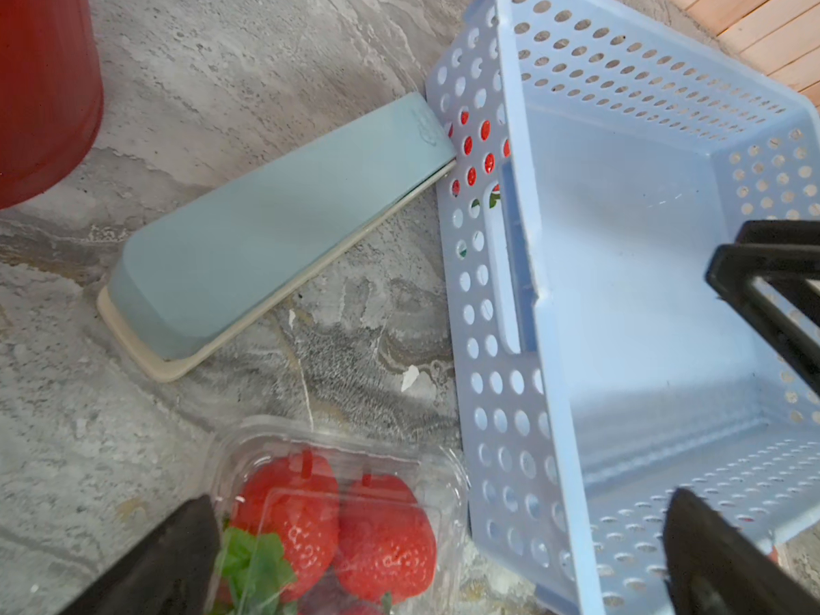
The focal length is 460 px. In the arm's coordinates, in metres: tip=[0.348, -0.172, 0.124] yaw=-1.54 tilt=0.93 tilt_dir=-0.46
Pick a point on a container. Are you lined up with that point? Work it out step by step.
Container: at (629, 144)
Spot straight below the gripper: (318, 472)
Offset right in the image: about 0.235 m
Offset up in the image: about 0.203 m
Image right, in the arm's axes = (cos(yaw), sin(yaw)) = (cos(-1.54), sin(-1.54)) = (0.031, -1.000)
Image up, in the arm's axes = (-sin(yaw), cos(yaw)) = (1.000, 0.031)
Move = offset right * image right + offset up * image up = 0.235 * (0.031, -1.000) + 0.203 * (1.000, 0.031) = (0.210, -0.229) m
New position = tip + move = (0.348, -0.172) + (0.210, -0.229) = (0.558, -0.401) m
Distance to move = sqrt(0.210^2 + (-0.229)^2) = 0.311 m
Lined up (within 0.02 m)? 0.311 >= 0.02, so no
